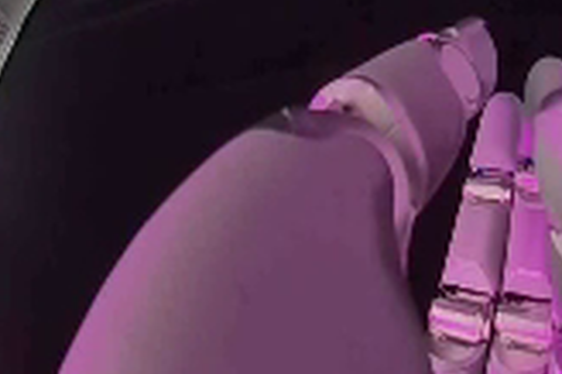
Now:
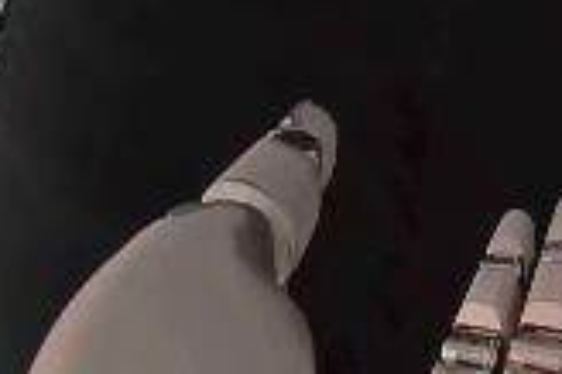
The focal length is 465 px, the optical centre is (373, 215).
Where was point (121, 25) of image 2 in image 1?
[65, 215]
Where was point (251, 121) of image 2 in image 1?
hidden
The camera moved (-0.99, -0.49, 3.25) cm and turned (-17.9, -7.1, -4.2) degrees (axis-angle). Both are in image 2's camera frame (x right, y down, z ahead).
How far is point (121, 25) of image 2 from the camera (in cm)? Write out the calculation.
Same point in image 1: (65, 215)
Lens distortion: too large to triangulate
Depth ≈ 87.4 cm
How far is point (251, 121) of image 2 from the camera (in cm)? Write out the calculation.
Same point in image 1: hidden, so can't triangulate
Depth ≈ 72.5 cm
